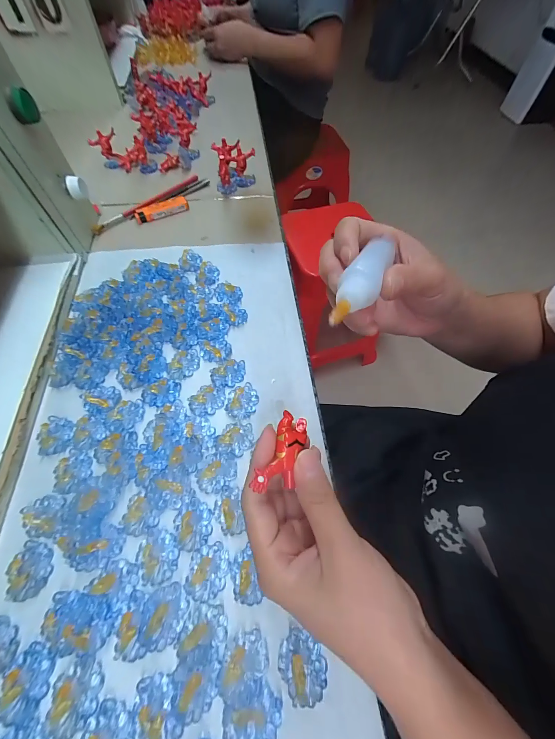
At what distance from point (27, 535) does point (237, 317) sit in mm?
271

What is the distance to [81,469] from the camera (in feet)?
0.840

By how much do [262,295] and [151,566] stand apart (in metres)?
0.293

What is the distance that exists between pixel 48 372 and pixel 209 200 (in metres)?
0.340

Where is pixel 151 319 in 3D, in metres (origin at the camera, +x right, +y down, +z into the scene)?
(-0.140, -0.056, 0.319)

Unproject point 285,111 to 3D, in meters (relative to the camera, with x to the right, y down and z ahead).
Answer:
(0.023, -0.774, 0.861)

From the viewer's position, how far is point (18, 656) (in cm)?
19.5

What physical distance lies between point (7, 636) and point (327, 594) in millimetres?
237

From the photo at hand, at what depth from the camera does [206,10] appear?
0.704 metres

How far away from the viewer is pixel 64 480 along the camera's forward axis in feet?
0.818

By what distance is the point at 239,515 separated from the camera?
24.2 cm

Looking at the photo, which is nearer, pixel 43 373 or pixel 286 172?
pixel 43 373

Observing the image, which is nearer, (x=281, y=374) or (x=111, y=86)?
(x=281, y=374)

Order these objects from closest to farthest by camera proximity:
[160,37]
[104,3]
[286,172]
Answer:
[104,3] < [160,37] < [286,172]

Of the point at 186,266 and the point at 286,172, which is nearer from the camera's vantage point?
the point at 186,266

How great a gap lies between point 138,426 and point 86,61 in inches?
28.49

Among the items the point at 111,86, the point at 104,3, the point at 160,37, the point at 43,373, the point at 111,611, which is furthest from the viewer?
the point at 160,37

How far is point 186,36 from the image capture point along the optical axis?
0.771 m

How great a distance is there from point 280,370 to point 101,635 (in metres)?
0.248

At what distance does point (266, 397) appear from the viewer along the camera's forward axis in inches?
11.58

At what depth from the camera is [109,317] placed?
1.062 ft

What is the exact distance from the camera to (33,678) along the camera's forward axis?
190mm

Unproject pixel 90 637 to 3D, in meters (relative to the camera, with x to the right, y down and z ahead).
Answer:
(-0.126, 0.182, 0.195)
